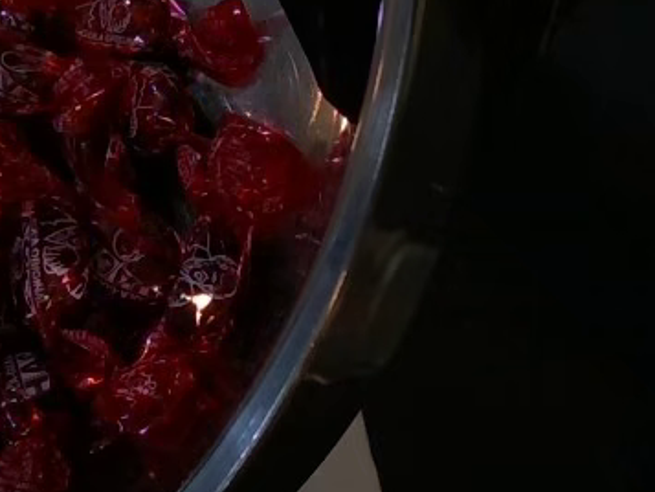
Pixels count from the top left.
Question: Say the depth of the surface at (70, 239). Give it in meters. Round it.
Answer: 0.14 m

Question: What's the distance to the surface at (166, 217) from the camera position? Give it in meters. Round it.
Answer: 0.14 m

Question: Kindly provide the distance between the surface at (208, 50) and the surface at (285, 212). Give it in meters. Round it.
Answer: 0.04 m

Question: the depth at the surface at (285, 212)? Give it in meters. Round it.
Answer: 0.13 m

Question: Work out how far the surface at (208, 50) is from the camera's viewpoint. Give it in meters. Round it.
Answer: 0.14 m

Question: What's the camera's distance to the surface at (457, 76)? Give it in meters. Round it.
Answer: 0.08 m

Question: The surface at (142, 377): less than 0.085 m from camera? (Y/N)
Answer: N

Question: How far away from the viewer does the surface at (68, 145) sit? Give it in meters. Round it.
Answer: 0.15 m

